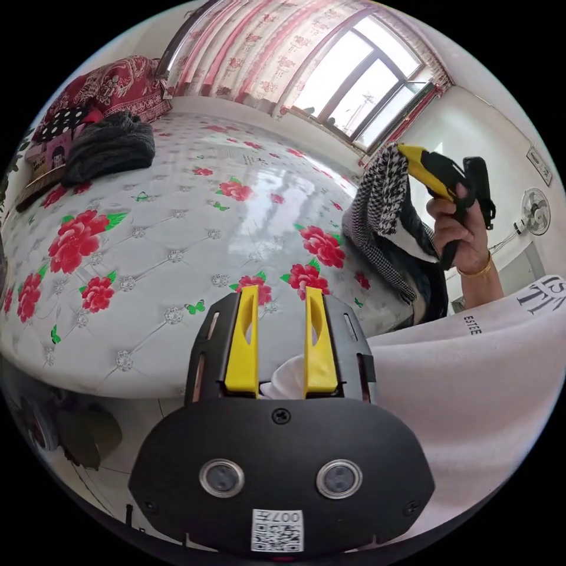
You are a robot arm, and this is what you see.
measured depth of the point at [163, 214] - 32cm.
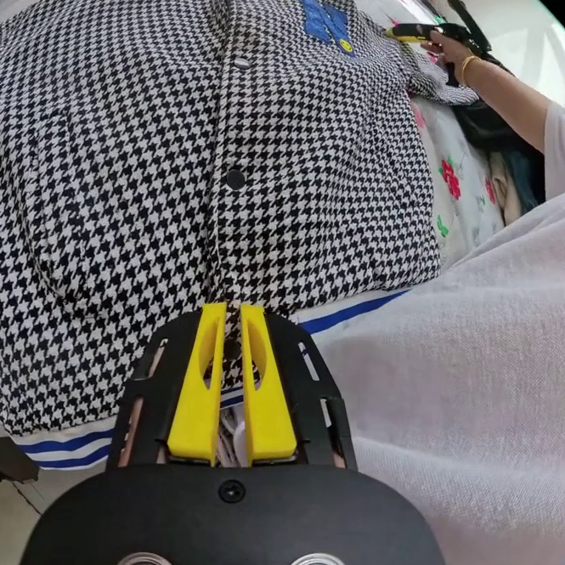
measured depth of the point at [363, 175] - 25cm.
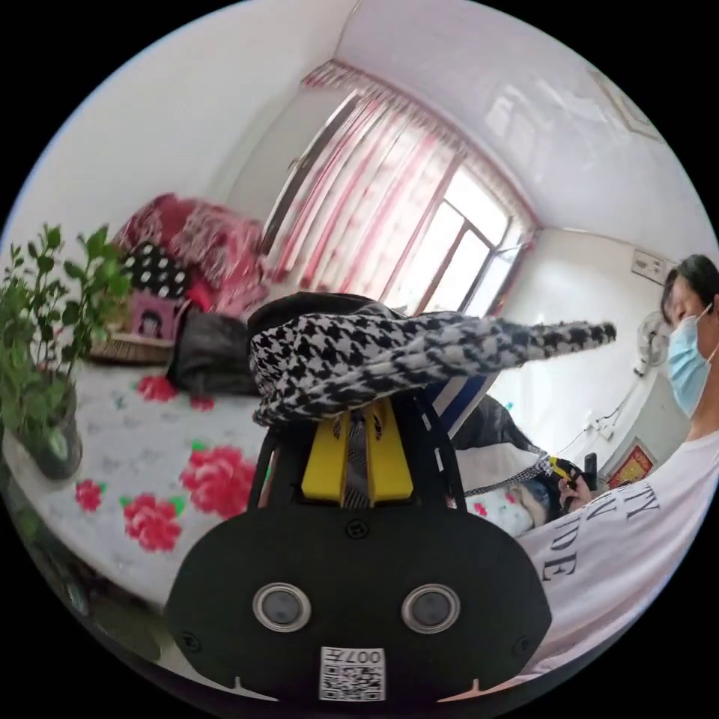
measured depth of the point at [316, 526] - 5cm.
